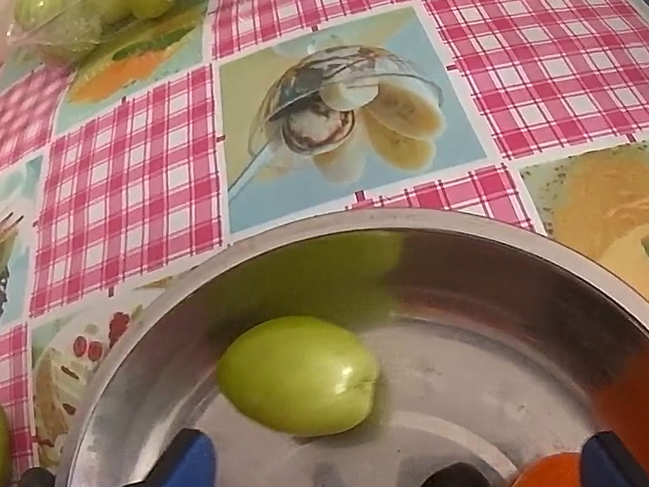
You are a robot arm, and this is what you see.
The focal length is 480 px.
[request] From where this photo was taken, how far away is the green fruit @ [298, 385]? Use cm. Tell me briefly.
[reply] From where the picture was taken, the green fruit @ [298, 385] is about 14.5 cm away.
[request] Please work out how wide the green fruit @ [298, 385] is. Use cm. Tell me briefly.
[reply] The real-world width of the green fruit @ [298, 385] is close to 5.3 cm.
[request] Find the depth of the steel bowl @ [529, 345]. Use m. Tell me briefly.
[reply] From where the picture was taken, the steel bowl @ [529, 345] is about 0.161 m away.
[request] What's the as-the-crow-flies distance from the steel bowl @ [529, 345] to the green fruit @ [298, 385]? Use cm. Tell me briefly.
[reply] A string stretched from the steel bowl @ [529, 345] to the green fruit @ [298, 385] would measure 7.8 cm.
